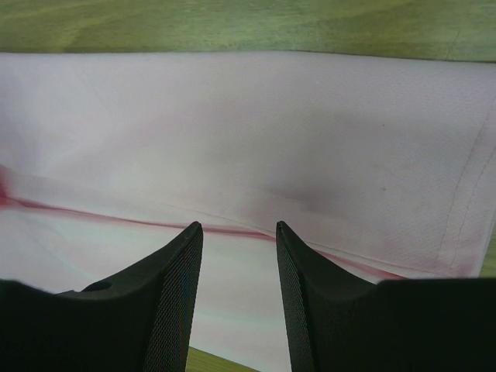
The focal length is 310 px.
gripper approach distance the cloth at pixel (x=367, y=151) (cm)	2.6
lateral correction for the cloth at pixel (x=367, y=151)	right
